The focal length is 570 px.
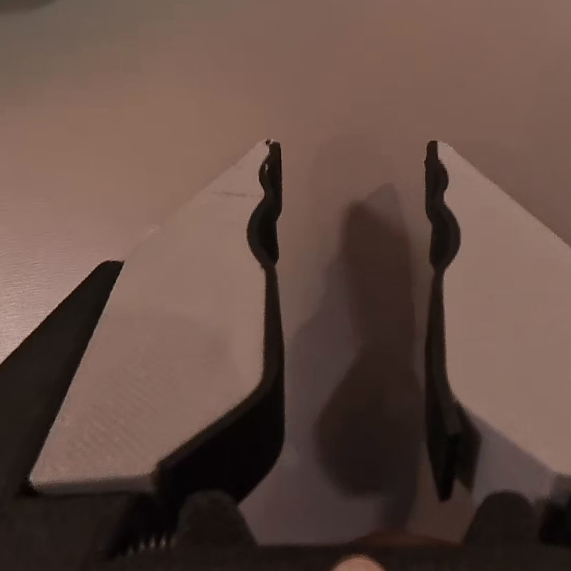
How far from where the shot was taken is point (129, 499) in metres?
0.068

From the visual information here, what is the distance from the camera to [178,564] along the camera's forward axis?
0.189 ft

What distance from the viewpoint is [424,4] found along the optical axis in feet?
0.632

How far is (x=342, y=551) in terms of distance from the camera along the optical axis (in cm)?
5.7

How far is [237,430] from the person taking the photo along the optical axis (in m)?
0.073

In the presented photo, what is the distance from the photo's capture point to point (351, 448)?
0.522ft

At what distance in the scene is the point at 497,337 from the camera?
0.260 feet
